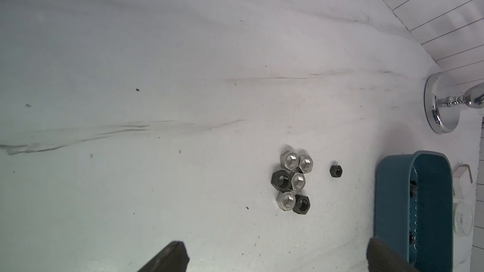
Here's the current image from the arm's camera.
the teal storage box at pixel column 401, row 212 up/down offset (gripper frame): 15.1 cm down.
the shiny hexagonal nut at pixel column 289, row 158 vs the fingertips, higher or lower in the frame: Higher.
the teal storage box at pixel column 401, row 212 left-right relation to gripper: Right.
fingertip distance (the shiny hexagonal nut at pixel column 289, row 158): 18.3 cm.
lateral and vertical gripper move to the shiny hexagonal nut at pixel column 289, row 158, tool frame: 2.9 cm to the right, 6.0 cm down.
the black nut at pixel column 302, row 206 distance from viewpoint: 28.1 cm.
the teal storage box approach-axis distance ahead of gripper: 16.4 cm.
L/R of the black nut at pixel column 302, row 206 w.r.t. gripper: Right.
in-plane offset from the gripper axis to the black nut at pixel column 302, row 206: 4.9 cm to the right, 12.1 cm down.
